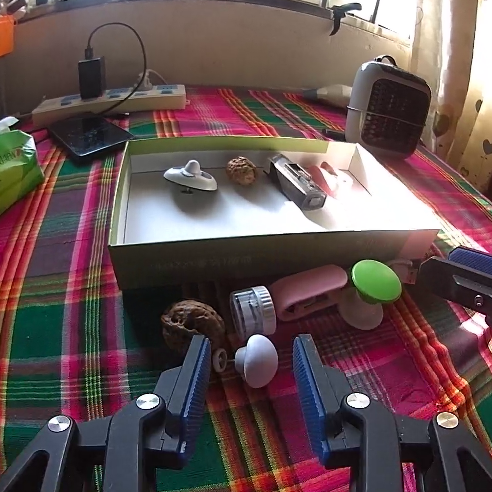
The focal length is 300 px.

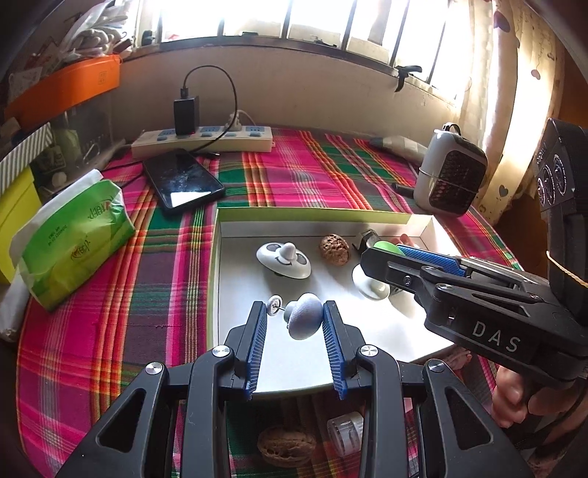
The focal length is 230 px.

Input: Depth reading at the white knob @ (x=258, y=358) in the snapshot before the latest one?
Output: Relative to the camera, the white knob @ (x=258, y=358) in the snapshot before the latest one sits at a depth of 133 mm.
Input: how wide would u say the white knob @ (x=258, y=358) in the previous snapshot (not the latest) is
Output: For the white knob @ (x=258, y=358) in the previous snapshot (not the latest), the width is 21 mm.
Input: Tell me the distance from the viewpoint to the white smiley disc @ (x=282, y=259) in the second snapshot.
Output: From where the picture was taken, the white smiley disc @ (x=282, y=259) in the second snapshot is about 172 mm away.
